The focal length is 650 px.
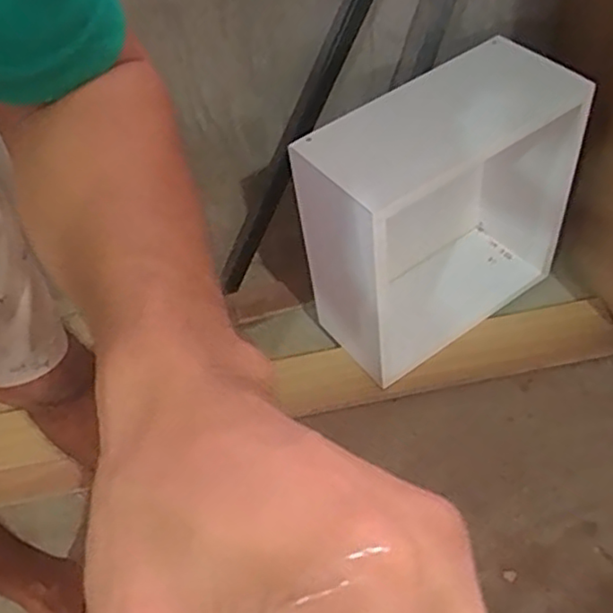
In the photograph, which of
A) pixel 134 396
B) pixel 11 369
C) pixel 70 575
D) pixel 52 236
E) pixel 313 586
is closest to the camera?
pixel 313 586

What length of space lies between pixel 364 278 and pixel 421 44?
0.36m

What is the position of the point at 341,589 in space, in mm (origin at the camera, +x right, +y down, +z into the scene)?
(7, 53, 121)

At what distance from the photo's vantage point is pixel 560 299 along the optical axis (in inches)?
43.78

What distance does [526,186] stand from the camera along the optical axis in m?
1.04

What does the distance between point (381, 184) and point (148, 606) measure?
70.0cm

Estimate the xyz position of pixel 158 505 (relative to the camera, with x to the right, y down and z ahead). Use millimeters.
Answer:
(-33, 45, 146)

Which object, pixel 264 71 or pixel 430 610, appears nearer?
pixel 430 610

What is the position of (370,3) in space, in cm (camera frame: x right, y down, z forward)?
(9.1, -42.7, 91.3)

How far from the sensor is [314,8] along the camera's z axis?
2.925 ft

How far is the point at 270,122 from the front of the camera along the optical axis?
3.186 ft

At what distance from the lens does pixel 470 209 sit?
1.15m

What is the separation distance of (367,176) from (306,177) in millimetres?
91

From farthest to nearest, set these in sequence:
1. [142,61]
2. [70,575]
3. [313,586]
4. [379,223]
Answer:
[70,575], [379,223], [142,61], [313,586]

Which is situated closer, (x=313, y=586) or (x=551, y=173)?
(x=313, y=586)

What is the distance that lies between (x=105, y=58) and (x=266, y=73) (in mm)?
675

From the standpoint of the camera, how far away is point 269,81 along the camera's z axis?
94.1 cm

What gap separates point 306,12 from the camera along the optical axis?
0.89 metres

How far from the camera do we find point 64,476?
104.1cm

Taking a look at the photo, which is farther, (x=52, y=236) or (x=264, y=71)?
(x=264, y=71)

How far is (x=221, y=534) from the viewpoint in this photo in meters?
0.13

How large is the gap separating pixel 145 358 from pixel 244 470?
5.6 cm

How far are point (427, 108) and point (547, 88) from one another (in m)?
0.16
